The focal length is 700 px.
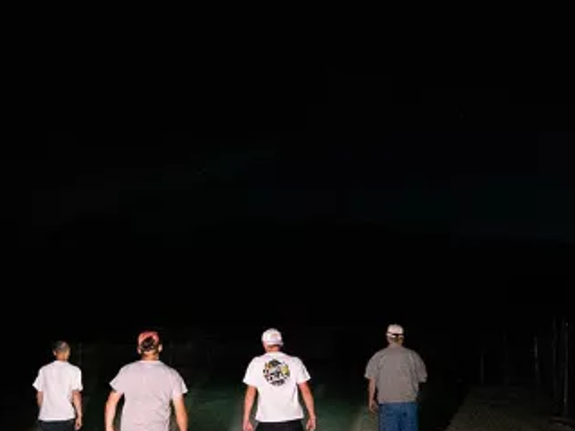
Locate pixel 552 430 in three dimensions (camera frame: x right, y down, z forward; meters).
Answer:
(4.57, 3.86, 13.13)

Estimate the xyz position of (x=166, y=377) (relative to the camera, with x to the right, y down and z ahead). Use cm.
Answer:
(-114, 155, 640)

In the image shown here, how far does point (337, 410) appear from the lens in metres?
15.2

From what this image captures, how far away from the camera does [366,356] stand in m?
29.8

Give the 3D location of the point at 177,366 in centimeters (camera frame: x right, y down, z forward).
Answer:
(-390, 544, 2412)

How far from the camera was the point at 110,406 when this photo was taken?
21.5 ft

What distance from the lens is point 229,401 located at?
54.3 ft

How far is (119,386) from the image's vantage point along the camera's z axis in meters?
6.33

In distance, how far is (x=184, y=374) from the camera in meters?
23.5

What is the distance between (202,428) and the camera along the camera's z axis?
12.7m

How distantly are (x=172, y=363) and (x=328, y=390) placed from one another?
6824 millimetres

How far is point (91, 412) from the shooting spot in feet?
48.3

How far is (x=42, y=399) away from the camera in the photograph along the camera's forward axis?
7463mm
